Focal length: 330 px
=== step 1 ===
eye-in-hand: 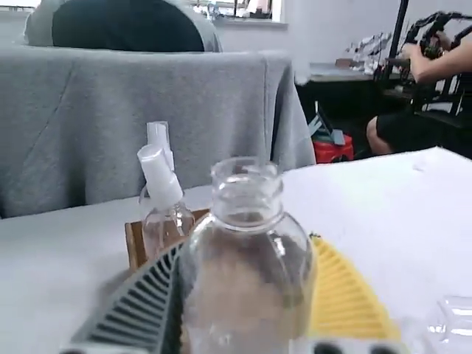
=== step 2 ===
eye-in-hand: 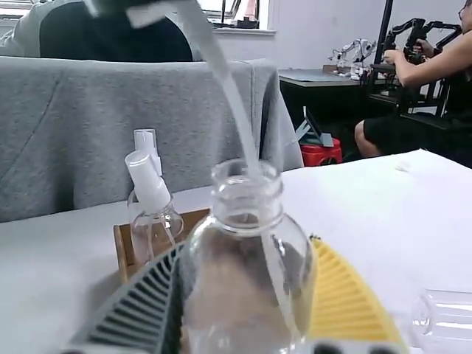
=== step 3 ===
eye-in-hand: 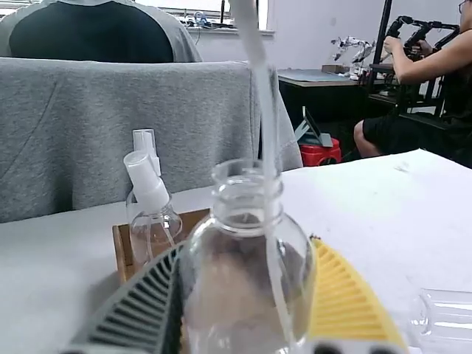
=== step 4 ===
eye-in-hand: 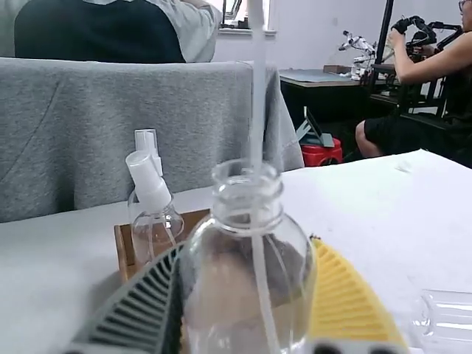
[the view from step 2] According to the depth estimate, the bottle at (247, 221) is 9.5 cm from the camera.
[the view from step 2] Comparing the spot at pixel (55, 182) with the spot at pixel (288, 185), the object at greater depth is the spot at pixel (288, 185).
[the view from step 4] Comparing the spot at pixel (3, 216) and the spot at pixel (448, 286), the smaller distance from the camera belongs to the spot at pixel (448, 286).
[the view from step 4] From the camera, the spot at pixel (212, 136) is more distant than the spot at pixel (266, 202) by 49.0 cm.
